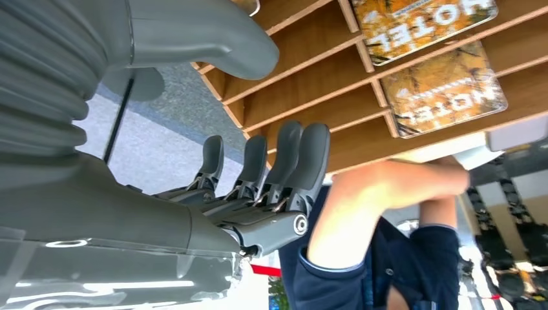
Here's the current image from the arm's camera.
Find the depth of the spot at [322, 115]. approx. 23.0 cm
Based on this photo, what's the distance between the spot at [336, 141] and the spot at [322, 115]? approx. 3.1 cm
In this photo, does the spot at [336, 141] lie less than 50 cm from the point the shot was taken from? Write 1 for yes and 0 for no. 1
Camera-to-spot at [252, 132] range? approx. 23.3 cm
